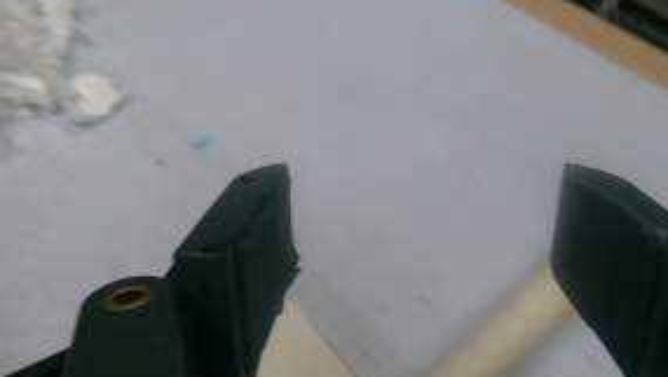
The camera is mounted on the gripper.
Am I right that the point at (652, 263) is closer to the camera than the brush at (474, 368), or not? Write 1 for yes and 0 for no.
1

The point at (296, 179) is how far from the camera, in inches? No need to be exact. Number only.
10

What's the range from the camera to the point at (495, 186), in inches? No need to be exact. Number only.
10

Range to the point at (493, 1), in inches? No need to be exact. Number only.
16

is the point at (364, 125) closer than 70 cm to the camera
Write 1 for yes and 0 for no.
1

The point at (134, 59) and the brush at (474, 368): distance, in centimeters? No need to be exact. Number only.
24

